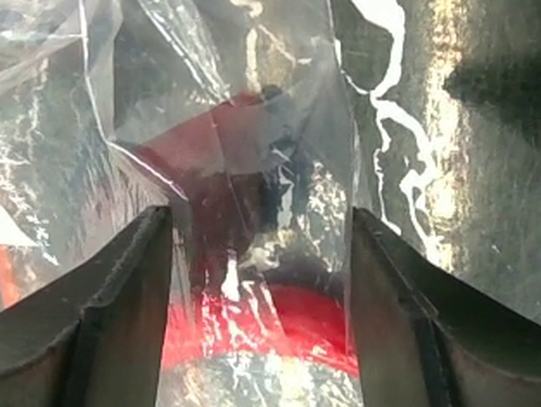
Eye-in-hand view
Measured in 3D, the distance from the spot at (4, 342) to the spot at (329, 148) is 145mm.
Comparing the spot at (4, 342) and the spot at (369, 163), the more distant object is the spot at (369, 163).
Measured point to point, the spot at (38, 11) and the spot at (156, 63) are 44mm apart.
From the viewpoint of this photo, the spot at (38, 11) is 202mm away.
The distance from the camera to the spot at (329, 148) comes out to 212mm.
